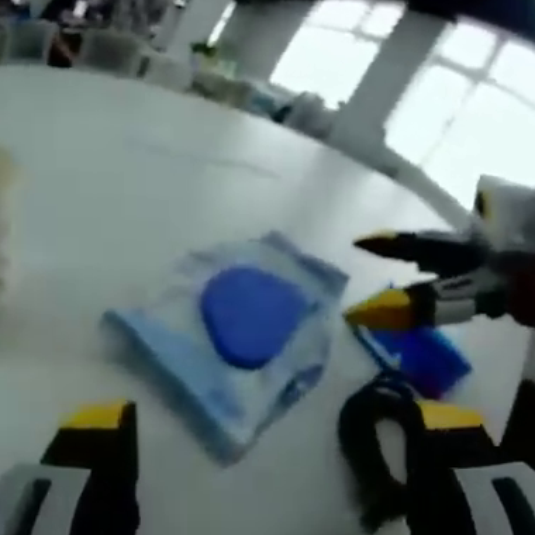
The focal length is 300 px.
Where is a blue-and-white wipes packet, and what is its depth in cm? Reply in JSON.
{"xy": [228, 401], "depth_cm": 16.2}
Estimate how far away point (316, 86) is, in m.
3.292
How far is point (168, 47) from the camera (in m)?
3.635
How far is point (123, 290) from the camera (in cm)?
19.1
